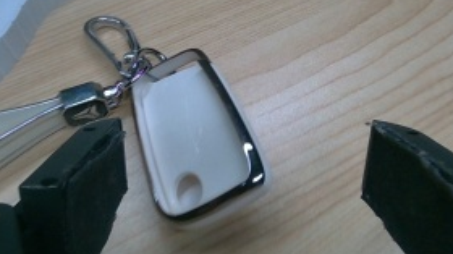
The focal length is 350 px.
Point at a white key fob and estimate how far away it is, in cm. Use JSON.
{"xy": [207, 170], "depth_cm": 11.9}
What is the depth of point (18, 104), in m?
0.150
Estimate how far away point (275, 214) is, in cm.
13.1
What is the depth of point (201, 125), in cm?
12.7
